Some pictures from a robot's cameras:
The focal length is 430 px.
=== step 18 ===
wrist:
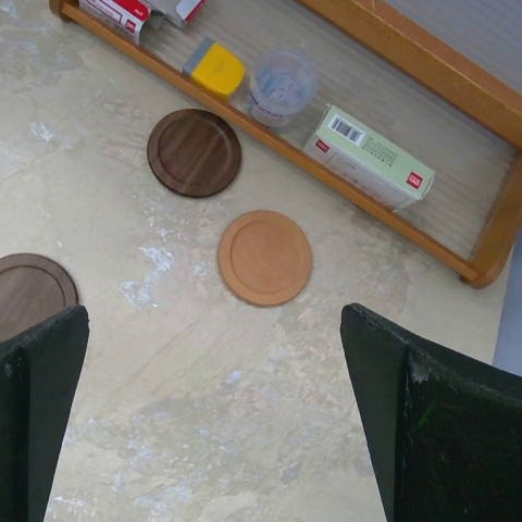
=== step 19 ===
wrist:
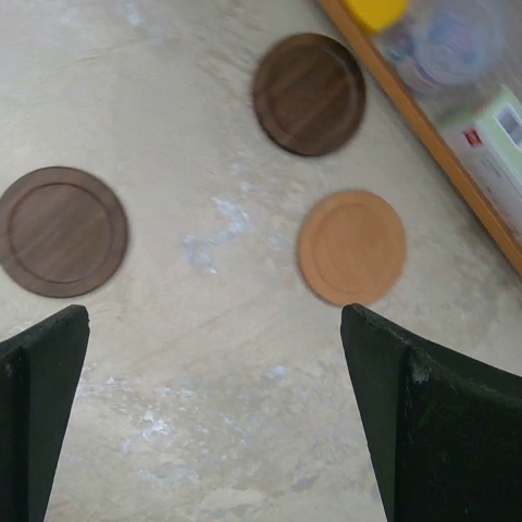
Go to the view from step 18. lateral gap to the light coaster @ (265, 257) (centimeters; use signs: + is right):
5
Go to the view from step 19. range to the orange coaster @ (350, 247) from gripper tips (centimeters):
21
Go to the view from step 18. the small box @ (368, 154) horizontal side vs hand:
right
